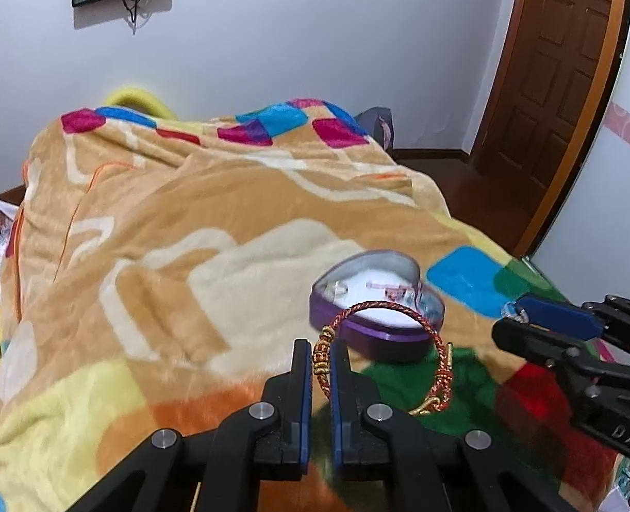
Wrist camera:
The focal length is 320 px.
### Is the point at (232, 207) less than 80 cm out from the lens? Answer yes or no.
yes

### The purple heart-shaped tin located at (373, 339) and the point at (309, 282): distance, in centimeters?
Looks like 9.3 cm.

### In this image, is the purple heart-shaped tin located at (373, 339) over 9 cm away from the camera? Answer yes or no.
yes

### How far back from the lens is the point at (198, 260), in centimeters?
28.1 cm.

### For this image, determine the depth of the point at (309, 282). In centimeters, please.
The point at (309, 282) sits about 28.5 cm away.

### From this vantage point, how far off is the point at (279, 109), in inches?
Looks like 28.3 in.

